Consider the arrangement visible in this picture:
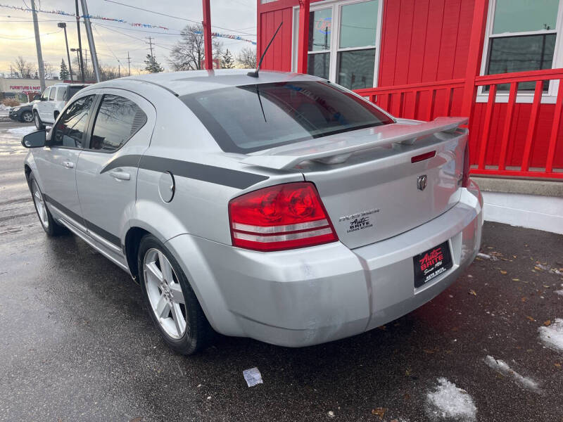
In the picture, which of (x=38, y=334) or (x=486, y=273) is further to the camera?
(x=486, y=273)

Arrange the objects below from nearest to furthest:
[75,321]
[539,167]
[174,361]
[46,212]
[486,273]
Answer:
[174,361] < [75,321] < [486,273] < [46,212] < [539,167]

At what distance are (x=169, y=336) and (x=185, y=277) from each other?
1.80ft

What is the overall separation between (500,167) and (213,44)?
188 ft

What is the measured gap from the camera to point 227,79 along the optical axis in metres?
2.89

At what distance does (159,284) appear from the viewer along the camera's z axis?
260 cm

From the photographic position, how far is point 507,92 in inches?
238

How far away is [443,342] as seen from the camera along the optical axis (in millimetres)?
2570

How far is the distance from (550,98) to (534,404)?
499 cm

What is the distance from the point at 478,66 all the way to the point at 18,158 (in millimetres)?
11260

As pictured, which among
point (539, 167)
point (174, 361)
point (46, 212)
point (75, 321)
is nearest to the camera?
point (174, 361)

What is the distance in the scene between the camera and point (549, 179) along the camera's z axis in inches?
179

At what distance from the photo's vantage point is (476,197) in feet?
8.82

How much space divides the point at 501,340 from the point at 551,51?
485cm

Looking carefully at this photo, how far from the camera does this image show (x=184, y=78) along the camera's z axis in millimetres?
2885

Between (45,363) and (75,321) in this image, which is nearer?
(45,363)

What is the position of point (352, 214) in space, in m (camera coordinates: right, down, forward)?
(0.33, 0.01, 1.94)

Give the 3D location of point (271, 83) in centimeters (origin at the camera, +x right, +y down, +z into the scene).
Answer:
(-7, -87, 286)

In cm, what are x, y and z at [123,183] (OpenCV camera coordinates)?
(-100, -18, 266)

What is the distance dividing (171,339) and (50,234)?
291cm

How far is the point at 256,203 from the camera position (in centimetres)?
185

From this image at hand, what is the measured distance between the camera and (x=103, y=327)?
112 inches

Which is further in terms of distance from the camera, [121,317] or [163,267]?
[121,317]
